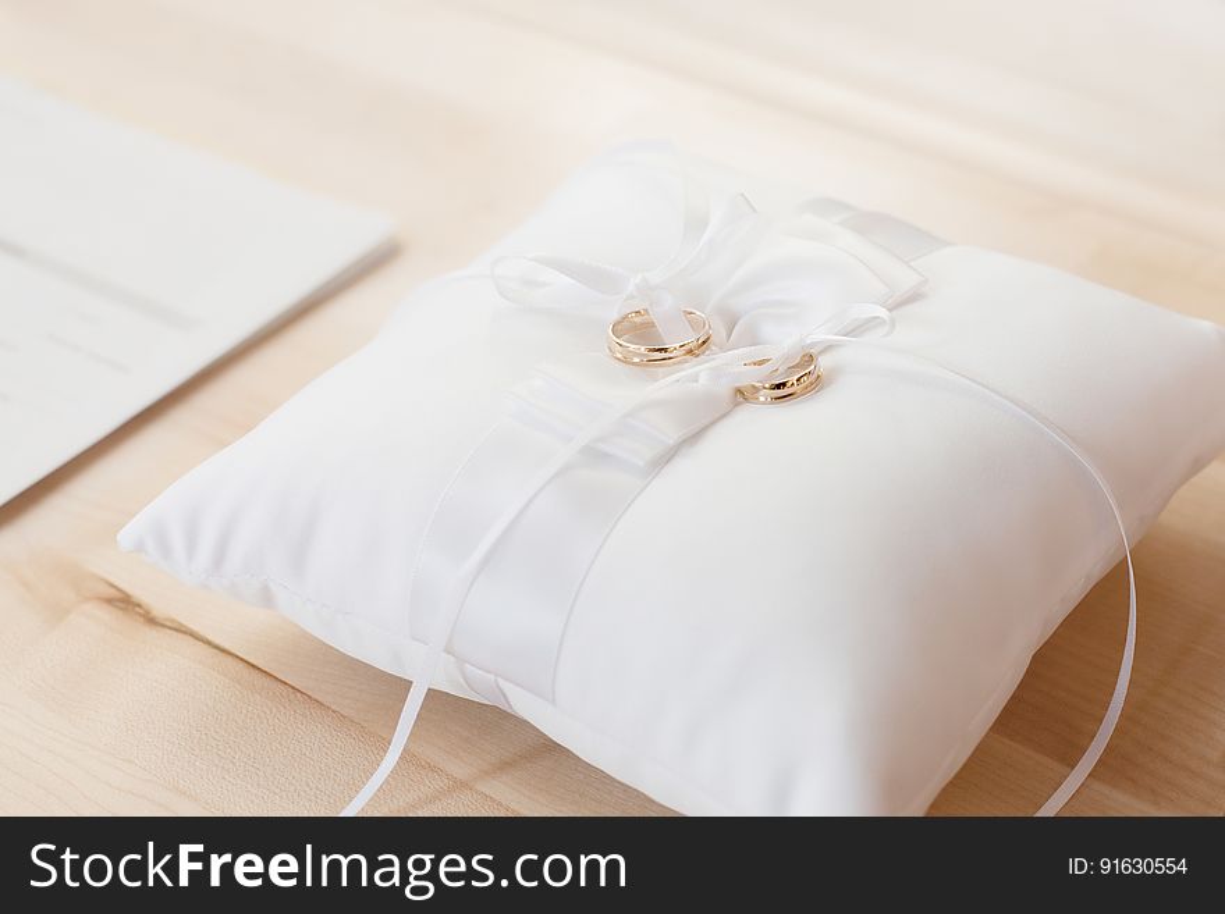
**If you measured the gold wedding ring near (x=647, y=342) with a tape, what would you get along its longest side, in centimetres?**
2.1 centimetres

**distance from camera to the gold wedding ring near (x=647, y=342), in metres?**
0.476 metres

